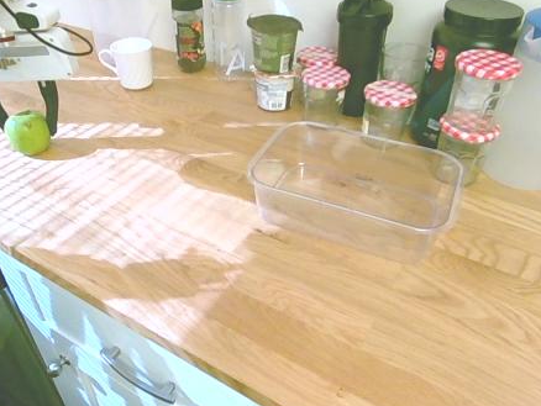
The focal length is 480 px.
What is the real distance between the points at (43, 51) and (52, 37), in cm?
3.2
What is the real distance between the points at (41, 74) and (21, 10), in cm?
9.6
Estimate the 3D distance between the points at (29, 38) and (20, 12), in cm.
3.8
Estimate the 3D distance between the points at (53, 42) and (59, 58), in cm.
2.5
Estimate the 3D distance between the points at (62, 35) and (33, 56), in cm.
5.3
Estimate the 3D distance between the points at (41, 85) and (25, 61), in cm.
4.3
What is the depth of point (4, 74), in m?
0.746
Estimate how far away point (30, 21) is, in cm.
69.1
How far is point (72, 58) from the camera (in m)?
0.750
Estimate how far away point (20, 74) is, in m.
0.746
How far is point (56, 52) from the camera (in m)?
0.725
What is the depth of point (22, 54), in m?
0.731
